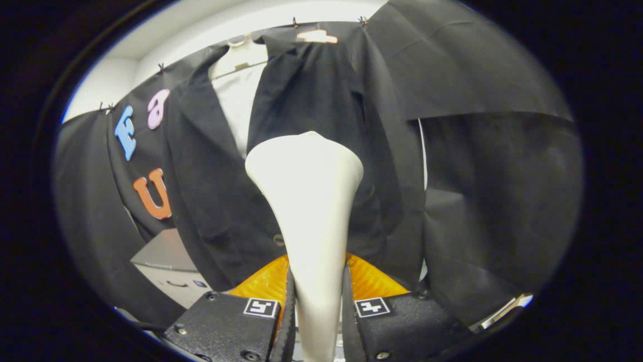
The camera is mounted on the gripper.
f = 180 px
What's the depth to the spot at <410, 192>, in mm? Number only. 795
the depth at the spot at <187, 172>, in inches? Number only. 9.9
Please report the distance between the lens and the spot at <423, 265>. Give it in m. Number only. 0.875
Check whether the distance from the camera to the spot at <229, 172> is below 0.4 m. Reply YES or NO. YES
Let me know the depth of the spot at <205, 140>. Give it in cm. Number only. 24.2
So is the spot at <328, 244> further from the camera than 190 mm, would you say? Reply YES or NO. NO
